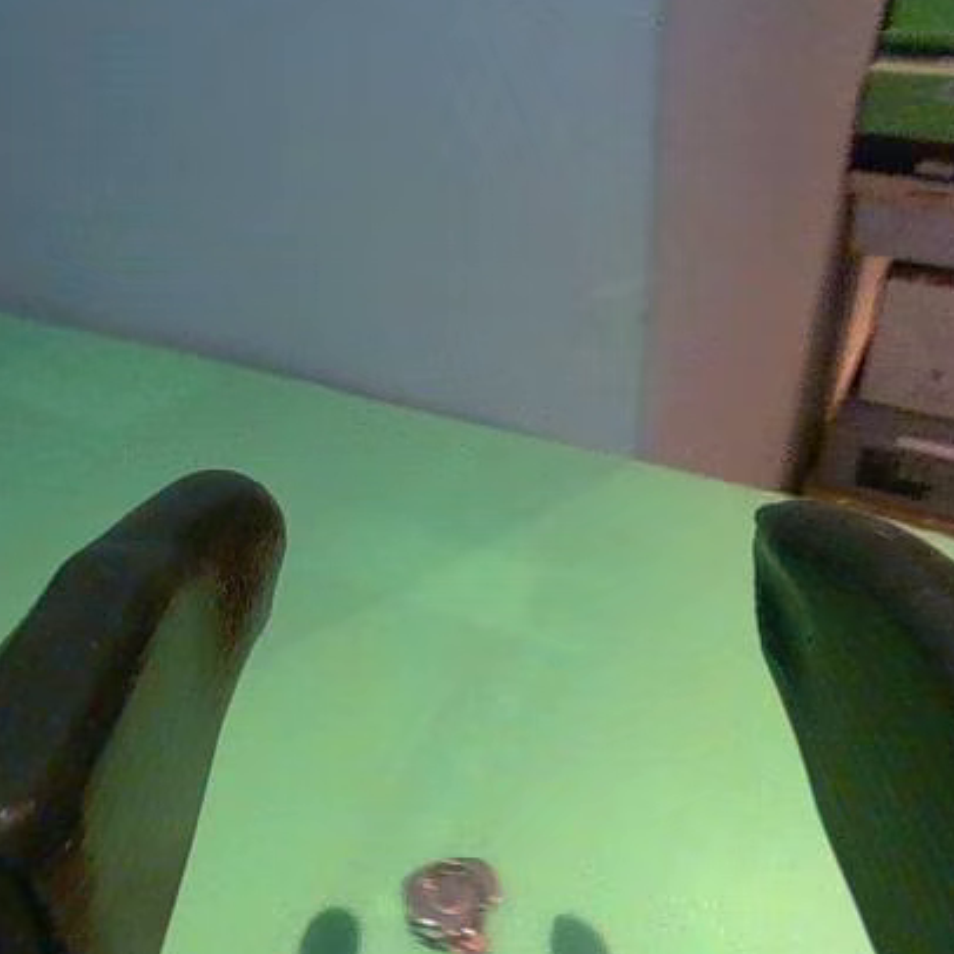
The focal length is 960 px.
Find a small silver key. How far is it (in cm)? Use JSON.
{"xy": [457, 915], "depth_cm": 26.6}
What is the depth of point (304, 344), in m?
0.493
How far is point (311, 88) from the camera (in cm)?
40.4
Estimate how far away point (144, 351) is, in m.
0.561
